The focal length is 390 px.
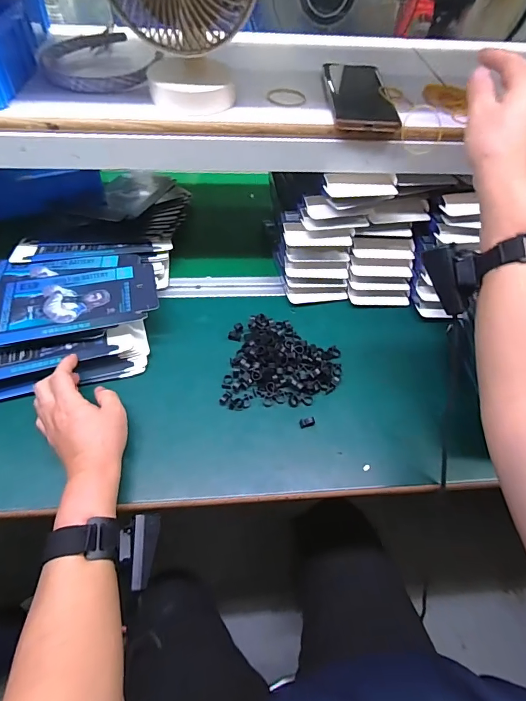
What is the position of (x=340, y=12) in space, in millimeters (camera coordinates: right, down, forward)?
(187, -814, 932)

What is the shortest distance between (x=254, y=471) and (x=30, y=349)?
1.011 ft

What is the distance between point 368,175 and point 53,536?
0.518 m

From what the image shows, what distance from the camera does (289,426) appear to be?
0.475 meters

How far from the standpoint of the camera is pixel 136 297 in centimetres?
50.0

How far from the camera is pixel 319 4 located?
0.933m

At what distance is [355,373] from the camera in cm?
52.5

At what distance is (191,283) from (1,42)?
0.333 metres

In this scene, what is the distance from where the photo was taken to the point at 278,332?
0.524m

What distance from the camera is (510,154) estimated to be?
13.74 inches

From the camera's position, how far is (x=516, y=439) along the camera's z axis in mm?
318

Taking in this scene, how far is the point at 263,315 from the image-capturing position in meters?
0.553

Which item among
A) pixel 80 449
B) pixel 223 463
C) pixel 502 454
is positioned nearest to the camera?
pixel 502 454

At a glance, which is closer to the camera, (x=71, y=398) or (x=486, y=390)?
(x=486, y=390)

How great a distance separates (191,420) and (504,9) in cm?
134.4

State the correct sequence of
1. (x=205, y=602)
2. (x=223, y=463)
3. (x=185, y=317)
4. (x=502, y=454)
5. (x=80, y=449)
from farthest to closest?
(x=205, y=602) > (x=185, y=317) > (x=223, y=463) > (x=80, y=449) > (x=502, y=454)

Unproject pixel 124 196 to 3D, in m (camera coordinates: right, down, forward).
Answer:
(-0.238, -0.265, 0.665)

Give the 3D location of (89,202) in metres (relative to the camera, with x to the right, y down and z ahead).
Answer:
(-0.281, -0.240, 0.629)

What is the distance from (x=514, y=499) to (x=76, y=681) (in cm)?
35.1

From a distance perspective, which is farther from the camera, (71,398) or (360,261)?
(360,261)

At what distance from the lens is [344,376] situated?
20.49 inches

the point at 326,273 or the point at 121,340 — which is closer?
the point at 121,340

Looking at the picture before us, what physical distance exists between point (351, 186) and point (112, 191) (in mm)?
432
